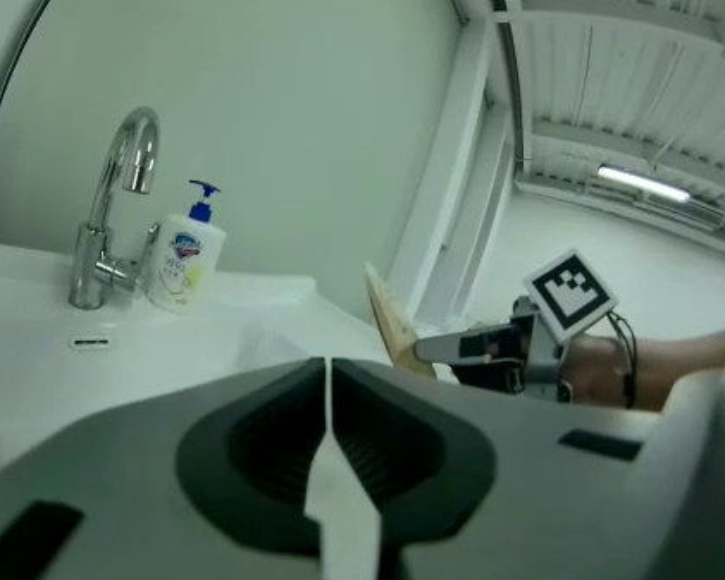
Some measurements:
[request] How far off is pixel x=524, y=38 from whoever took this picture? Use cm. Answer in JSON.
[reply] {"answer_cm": 118.8}
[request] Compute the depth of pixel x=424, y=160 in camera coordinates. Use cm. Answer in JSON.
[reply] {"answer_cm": 127.9}
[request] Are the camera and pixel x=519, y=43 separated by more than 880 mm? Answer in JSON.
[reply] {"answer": true}
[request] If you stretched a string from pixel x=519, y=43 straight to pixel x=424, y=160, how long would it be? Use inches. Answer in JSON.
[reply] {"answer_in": 54.1}
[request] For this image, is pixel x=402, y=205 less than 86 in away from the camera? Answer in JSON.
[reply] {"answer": true}
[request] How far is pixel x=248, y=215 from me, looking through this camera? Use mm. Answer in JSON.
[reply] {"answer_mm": 597}
